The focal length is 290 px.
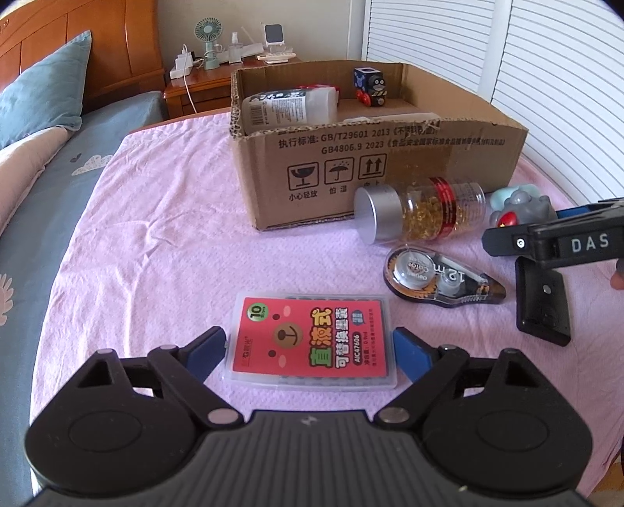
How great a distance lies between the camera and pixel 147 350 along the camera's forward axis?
148 mm

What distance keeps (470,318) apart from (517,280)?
0.055 m

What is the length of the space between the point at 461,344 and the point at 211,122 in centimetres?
37.2

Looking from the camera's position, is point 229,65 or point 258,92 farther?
point 229,65

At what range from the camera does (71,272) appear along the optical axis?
182mm

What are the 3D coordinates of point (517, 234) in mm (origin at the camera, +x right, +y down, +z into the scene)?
(122, -16, 137)

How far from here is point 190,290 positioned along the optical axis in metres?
0.175

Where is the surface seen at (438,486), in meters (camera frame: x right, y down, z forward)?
(0.023, 0.040, 0.036)

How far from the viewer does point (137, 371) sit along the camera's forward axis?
7.8 cm

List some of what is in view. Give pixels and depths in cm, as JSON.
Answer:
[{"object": "refill case", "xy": [312, 343], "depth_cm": 14.2}, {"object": "pink cloth", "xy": [156, 242], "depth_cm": 20.2}]

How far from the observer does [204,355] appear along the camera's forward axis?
0.115 m

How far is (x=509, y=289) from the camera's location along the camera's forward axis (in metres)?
0.173

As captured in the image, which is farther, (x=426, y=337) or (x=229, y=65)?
(x=229, y=65)

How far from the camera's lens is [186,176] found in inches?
10.15

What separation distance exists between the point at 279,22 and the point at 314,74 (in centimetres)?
92.0

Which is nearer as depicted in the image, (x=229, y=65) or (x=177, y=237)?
(x=177, y=237)

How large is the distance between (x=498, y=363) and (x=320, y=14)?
134.7 cm

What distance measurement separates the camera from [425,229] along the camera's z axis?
0.178m
